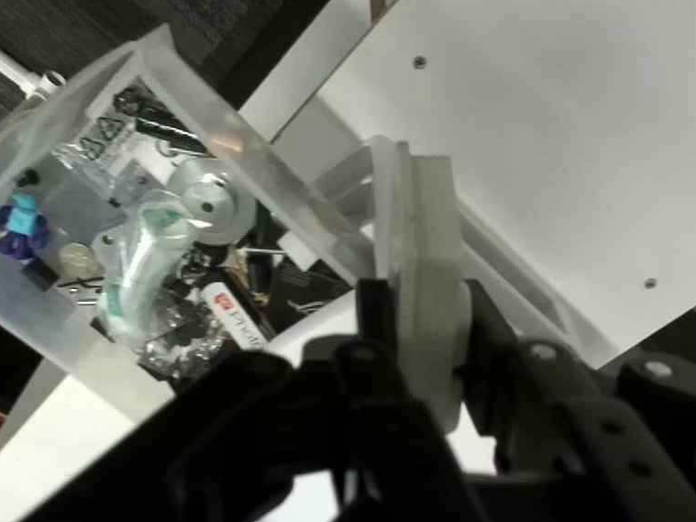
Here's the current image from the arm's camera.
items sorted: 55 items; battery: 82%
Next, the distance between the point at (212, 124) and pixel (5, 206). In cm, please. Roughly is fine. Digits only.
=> 13
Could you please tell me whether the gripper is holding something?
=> Yes, it is.
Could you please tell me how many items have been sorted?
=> 55 items have been sorted.
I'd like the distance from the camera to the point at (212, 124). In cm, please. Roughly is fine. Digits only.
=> 27
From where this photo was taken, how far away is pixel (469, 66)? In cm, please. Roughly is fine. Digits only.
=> 40
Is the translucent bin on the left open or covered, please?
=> Open at the top
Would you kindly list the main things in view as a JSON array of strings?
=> ["black gripper", "pale block-like object", "translucent bin", "assorted small items", "clear plastic packaging", "white panel with screws", "dark floor"]
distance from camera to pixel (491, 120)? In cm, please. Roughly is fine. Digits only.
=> 42
